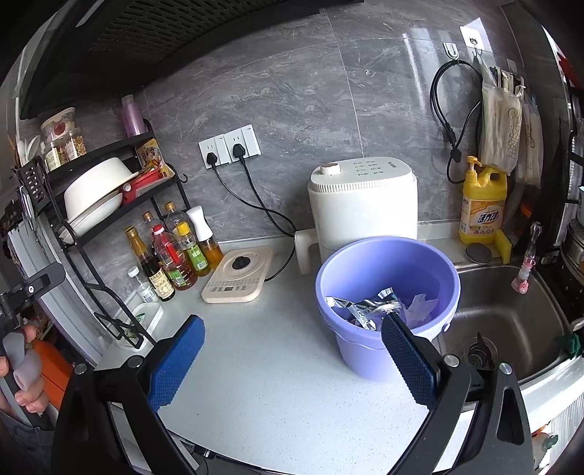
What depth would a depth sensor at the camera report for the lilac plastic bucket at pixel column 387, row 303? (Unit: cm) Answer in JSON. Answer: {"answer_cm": 25.3}
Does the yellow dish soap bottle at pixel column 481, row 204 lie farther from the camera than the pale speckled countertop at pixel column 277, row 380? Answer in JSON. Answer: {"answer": true}
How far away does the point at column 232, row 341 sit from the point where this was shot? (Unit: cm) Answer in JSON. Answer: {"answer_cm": 43.4}
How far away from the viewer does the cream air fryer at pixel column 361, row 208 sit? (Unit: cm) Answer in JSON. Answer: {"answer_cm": 33.1}
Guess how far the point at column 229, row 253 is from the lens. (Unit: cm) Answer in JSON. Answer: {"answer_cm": 70.6}
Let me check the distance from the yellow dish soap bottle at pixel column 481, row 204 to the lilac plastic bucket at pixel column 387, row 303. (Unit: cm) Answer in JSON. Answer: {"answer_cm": 42.2}
